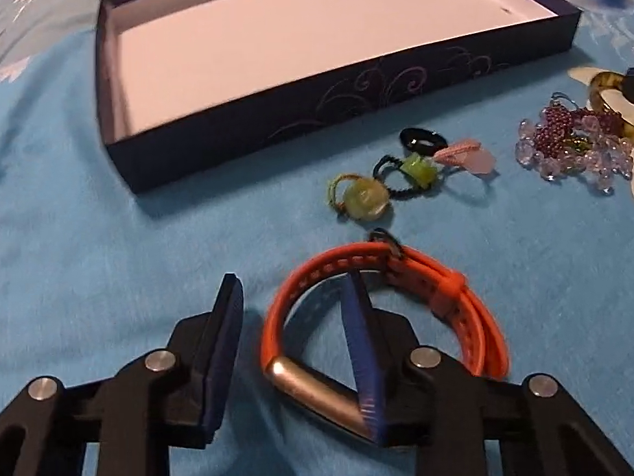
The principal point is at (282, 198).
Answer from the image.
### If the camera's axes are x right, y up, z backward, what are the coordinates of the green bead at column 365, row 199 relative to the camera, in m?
[0.029, -0.006, -0.152]

